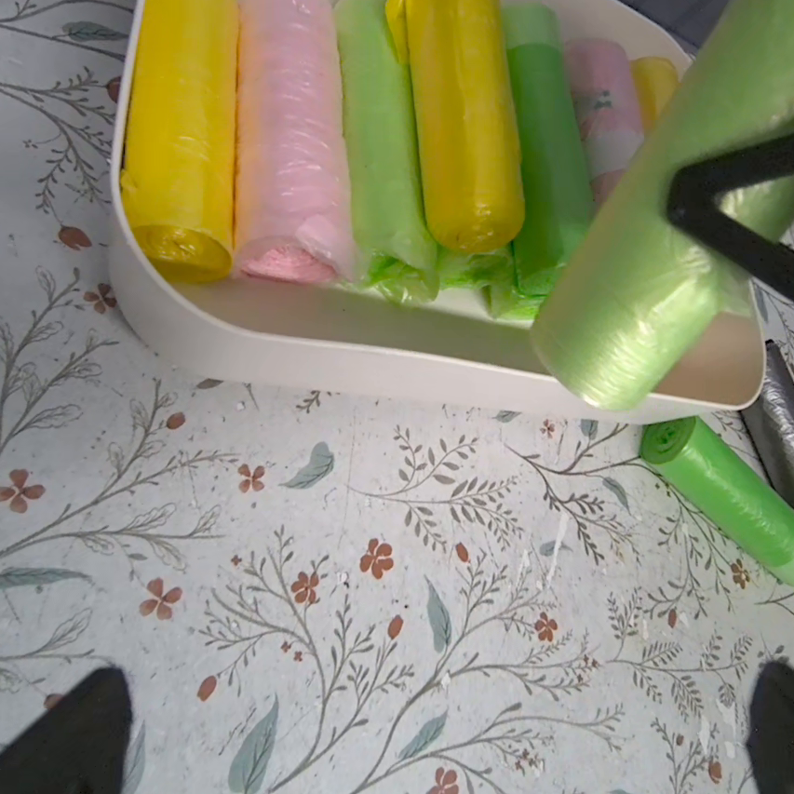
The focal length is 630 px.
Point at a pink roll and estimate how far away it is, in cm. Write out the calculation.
Position in the image: (296, 236)
Edge pixels: (237, 131), (341, 131)
Size in pixels = 341 - 237 = 104 px
Real size ≈ 4.5 cm
Depth = focal length * real size / size in pixels = 630 * 4.5 / 104 = 27.3 cm
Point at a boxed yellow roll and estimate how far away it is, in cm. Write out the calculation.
Position in the image: (184, 61)
Edge pixels: (128, 115), (235, 118)
Size in pixels = sqrt((235 - 128)^2 + (118 - 115)^2) = 107 px
Real size ≈ 4.1 cm
Depth = focal length * real size / size in pixels = 630 * 4.1 / 107 = 24.1 cm
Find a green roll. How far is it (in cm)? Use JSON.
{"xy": [687, 453], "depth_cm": 37.9}
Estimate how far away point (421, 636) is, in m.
0.289
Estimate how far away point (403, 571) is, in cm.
29.3
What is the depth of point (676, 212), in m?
0.182
